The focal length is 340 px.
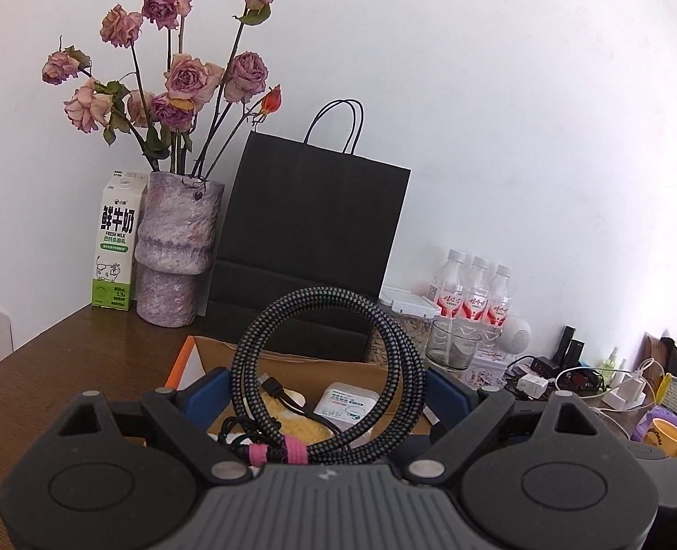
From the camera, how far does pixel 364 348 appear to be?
53.9 centimetres

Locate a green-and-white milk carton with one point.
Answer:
[116,243]

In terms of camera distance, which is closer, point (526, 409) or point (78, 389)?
point (526, 409)

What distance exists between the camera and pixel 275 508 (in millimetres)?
46

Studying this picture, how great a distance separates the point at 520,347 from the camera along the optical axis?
0.637 metres

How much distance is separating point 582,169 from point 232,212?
806mm

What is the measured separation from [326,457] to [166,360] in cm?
36.1

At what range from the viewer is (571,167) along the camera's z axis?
2.127ft

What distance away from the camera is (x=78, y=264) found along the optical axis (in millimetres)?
548

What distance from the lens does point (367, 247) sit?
0.504 m

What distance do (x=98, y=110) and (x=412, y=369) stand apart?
18.71 inches

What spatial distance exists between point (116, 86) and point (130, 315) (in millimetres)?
374

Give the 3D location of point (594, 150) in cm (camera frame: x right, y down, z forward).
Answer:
(66.9, -33.0, 64.9)

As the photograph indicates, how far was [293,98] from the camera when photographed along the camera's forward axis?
0.553 m

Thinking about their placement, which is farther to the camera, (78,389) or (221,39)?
(221,39)

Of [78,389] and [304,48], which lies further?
[304,48]

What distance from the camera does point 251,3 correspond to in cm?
29.1

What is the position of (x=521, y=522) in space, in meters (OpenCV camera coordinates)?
(0.031, 0.040, 0.038)

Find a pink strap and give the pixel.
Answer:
(296, 450)
